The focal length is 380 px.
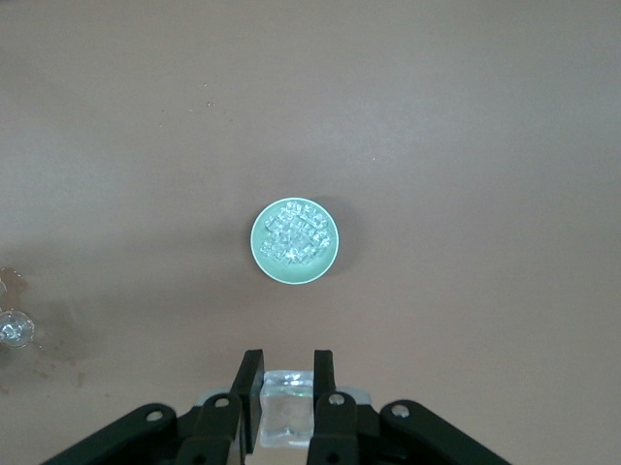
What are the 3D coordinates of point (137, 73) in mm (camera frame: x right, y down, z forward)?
(-277, -255, 589)

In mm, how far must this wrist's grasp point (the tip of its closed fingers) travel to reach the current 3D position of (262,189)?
475

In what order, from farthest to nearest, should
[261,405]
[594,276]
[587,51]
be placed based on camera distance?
1. [594,276]
2. [587,51]
3. [261,405]

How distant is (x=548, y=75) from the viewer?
578 millimetres

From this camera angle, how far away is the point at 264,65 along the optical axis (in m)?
0.58

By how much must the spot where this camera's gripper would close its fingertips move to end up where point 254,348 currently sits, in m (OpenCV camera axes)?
(-0.091, 0.140, 0.492)

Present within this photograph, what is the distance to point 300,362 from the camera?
2.161 ft

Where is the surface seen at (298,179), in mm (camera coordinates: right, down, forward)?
(-23, -88, 611)

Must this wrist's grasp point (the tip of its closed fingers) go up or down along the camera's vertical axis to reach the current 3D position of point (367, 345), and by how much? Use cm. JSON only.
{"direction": "down", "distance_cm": 13.4}

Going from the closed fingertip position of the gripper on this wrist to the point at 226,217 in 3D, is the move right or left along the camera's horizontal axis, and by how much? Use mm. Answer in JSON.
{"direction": "left", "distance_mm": 132}

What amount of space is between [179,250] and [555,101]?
0.65 meters

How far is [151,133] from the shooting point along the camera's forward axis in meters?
0.60

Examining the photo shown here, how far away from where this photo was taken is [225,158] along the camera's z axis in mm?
608

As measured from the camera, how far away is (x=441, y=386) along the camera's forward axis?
0.66 m

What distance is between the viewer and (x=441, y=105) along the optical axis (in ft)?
1.93

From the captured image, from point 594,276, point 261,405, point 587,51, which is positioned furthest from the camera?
point 594,276

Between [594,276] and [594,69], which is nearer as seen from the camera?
[594,69]

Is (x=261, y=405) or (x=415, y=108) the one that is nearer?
(x=261, y=405)

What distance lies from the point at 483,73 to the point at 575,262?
348 millimetres

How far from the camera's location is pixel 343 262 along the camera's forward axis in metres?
0.63

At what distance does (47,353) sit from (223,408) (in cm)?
72.8

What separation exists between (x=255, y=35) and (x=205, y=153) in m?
0.20

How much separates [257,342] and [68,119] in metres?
0.48

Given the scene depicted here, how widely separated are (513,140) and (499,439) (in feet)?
1.74

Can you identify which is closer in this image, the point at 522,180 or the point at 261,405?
the point at 261,405

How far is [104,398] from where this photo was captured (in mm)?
676

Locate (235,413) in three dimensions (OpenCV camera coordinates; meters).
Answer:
(-0.023, 0.053, 0.111)
